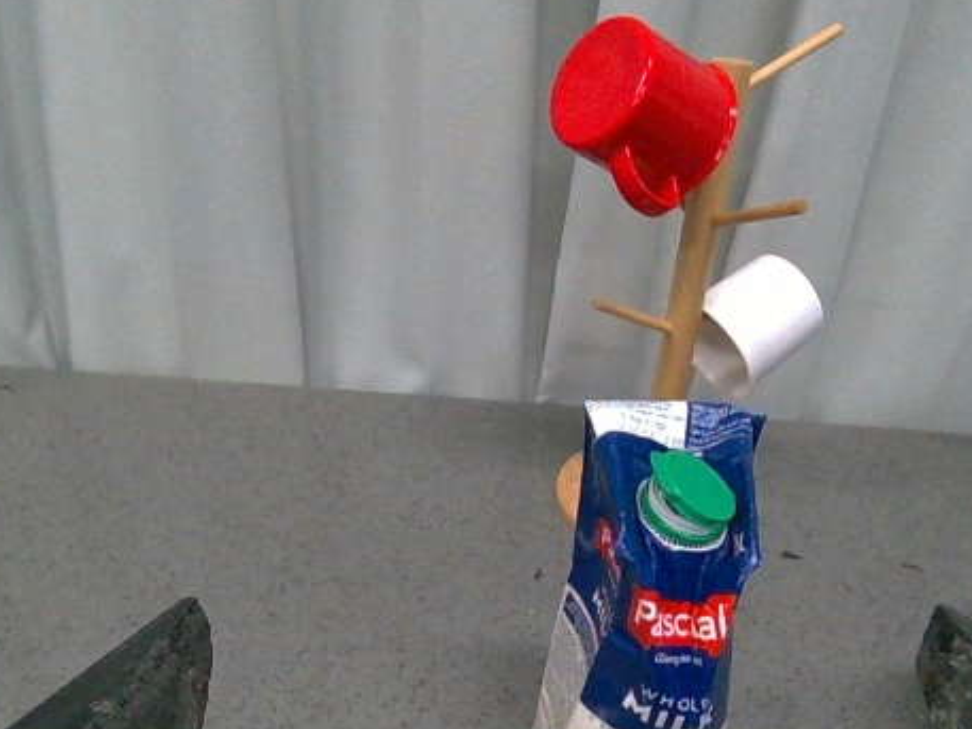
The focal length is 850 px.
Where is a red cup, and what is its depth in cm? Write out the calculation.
Position in the image: (647, 111)
Opposite edges: (576, 44), (712, 170)
Span in pixels = sqrt((712 - 576)^2 + (170 - 44)^2) = 185 px
True span ≈ 9.2 cm
Distance = focal length * true span / span in pixels = 850 * 9.2 / 185 = 42.3 cm
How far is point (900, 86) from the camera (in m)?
0.575
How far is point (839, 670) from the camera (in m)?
0.482
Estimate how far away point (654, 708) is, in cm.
28.5
